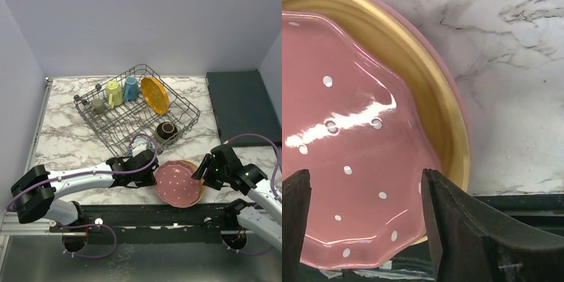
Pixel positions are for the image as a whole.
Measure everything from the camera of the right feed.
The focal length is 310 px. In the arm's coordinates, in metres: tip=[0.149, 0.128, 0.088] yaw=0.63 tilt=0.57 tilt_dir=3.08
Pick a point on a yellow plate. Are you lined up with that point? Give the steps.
Yellow plate: pixel (429, 71)
Where the gripper would land: (401, 138)
Gap right in the picture ≈ 0.016 m
Gap up in the picture ≈ 0.044 m
Picture right, in the arm's axes = (cos(yaw), sin(yaw)) = (cos(0.63), sin(0.63)) = (0.808, 0.589)
Picture up, in the arm's axes = (-sin(yaw), cos(yaw)) = (-0.589, 0.808)
Move = gap right × picture right + gap up × picture up = 0.016 × (0.808, 0.589) + 0.044 × (-0.589, 0.808) = (-0.013, 0.045) m
New position = tip + move = (0.149, 0.128) + (-0.013, 0.045) = (0.136, 0.173) m
Distance to move = √((-0.013)² + 0.045²) = 0.047 m
Lined up (within 0.02 m)? 0.047 ≥ 0.02, so no
